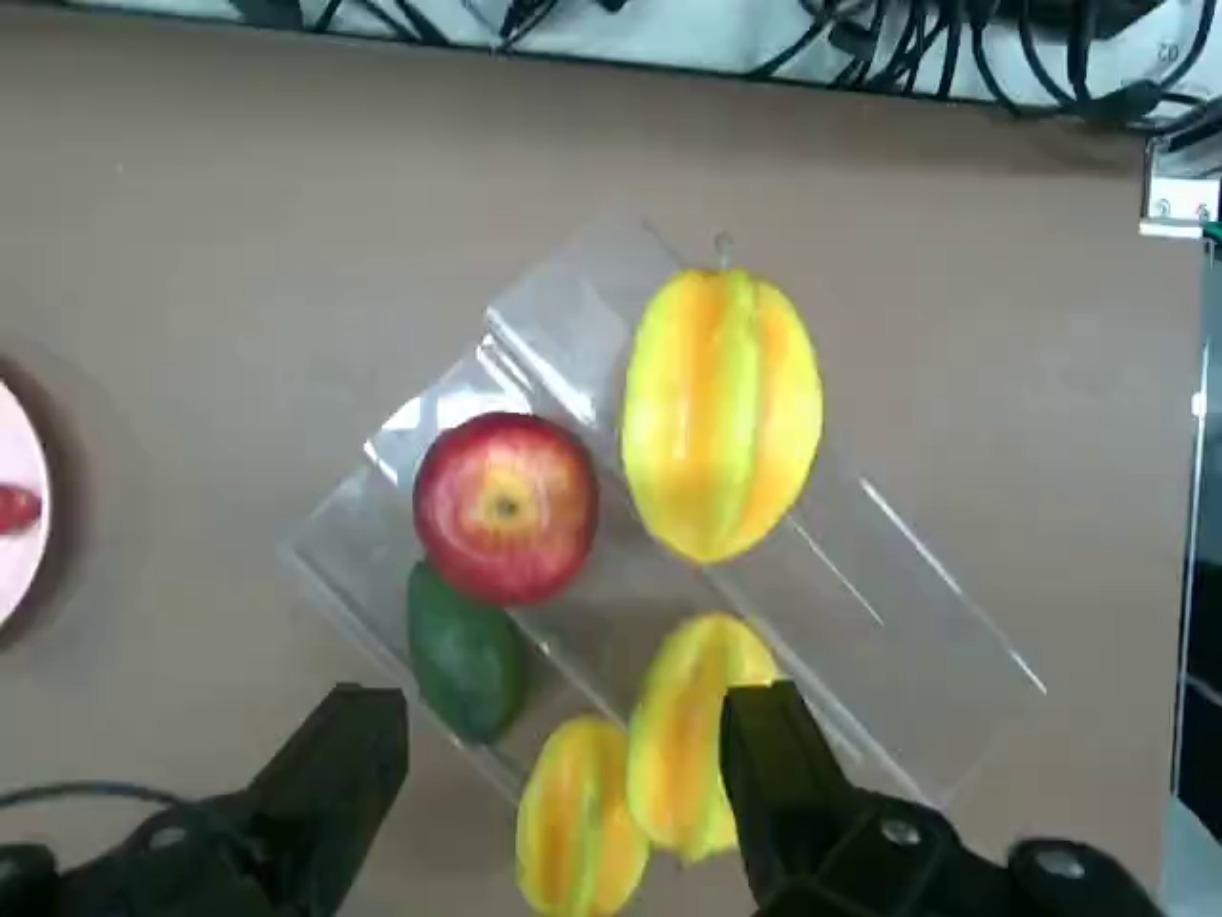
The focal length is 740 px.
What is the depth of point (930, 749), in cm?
48.0
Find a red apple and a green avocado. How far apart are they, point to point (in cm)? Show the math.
Red apple: at (506, 509), depth ≈ 28.1 cm
Green avocado: at (464, 650), depth ≈ 35.6 cm
Difference in the image plane ≈ 7.9 cm
Depth difference = 35.6 − 28.1 = 7.5 cm
Distance = √(difference in the image plane² + depth difference²) = √(7.9² + 7.5²) = 10.9 cm
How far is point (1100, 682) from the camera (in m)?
0.49
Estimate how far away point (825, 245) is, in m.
0.46
